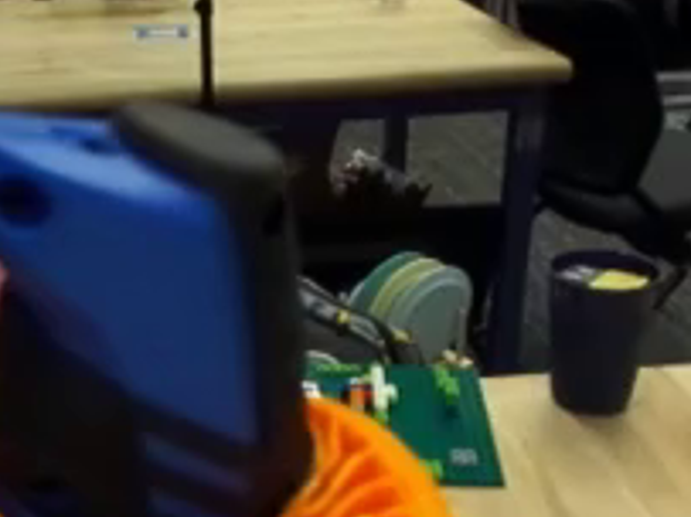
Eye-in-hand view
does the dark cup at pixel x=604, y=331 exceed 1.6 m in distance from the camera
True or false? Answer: false
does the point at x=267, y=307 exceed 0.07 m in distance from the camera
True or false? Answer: true
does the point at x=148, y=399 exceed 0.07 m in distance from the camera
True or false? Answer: true
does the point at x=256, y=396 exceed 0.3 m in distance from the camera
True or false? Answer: false
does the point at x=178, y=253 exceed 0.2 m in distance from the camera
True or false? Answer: false
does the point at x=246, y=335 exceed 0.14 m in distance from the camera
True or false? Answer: false
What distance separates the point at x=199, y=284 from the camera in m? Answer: 0.110
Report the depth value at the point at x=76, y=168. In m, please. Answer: 0.109
